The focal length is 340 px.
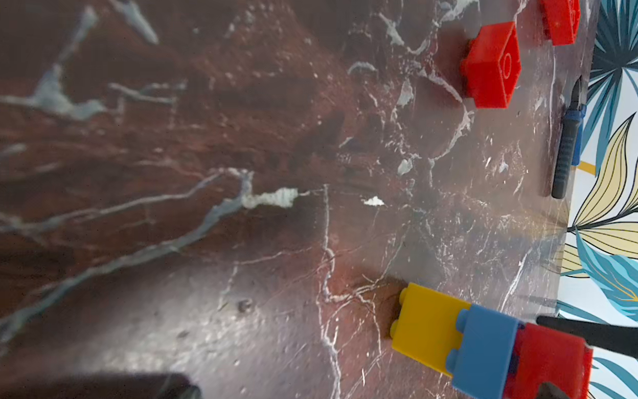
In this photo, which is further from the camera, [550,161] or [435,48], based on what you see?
[550,161]

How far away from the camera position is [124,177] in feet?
0.275

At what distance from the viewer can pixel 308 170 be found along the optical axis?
12.1 centimetres

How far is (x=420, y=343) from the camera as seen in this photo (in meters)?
0.158

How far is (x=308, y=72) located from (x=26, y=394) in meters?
0.100

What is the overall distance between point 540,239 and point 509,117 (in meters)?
0.242

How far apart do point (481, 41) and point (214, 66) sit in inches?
6.28

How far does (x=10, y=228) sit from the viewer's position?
2.84 inches

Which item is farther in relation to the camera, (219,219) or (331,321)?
(331,321)

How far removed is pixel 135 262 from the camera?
87 mm

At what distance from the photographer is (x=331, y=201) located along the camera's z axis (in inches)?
5.15

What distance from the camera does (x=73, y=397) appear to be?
0.271 ft

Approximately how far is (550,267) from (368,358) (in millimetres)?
514

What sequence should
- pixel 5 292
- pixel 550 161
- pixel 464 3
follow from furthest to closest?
pixel 550 161 > pixel 464 3 > pixel 5 292

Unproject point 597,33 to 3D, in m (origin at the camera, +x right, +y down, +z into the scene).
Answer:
(0.527, -0.295, 0.582)

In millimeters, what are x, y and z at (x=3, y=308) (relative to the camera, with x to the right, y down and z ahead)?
(-58, 19, 73)

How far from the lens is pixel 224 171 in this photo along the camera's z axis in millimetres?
100

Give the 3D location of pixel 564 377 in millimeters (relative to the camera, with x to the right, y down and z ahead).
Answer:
(83, 56, 104)

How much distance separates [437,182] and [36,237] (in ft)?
0.557

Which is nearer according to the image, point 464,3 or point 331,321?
point 331,321

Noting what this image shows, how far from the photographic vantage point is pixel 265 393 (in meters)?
0.121

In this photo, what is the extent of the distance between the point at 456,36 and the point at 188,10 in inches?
5.94

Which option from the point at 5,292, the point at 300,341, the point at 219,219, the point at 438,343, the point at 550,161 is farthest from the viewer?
the point at 550,161
